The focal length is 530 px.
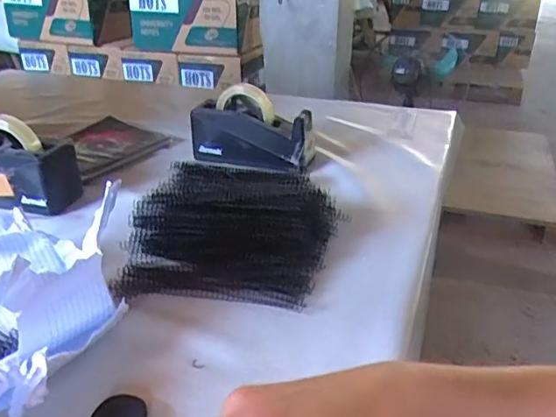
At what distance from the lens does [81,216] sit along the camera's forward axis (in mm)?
745

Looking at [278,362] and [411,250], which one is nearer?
[278,362]

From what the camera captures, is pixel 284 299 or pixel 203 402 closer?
pixel 203 402

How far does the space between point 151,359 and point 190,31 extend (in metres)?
1.469

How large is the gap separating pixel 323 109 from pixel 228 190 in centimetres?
49.2

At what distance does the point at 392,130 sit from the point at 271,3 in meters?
0.842

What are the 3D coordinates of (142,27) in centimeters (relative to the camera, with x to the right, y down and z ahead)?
(-46.4, -61.7, 180.4)

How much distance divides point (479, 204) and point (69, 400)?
1942 millimetres

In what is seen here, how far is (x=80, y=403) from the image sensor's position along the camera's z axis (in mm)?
454

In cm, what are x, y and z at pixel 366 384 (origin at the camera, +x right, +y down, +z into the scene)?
(4.3, 8.6, 26.0)

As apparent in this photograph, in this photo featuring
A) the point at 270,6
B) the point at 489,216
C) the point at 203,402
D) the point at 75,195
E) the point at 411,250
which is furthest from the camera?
the point at 489,216

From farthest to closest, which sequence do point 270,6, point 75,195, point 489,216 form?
1. point 489,216
2. point 270,6
3. point 75,195

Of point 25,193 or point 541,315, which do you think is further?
point 541,315

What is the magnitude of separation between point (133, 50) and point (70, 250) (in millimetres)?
1520

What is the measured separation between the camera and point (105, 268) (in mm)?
630

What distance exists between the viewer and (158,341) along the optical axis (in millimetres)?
521

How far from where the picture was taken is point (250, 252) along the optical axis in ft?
1.987

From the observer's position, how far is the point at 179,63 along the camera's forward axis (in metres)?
1.834

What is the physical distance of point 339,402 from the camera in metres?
0.241

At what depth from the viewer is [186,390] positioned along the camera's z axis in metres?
0.465

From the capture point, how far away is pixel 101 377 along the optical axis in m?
0.482

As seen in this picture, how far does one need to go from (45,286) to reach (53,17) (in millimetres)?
1731

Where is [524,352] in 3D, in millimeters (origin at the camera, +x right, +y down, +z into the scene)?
(780, 456, 1692)
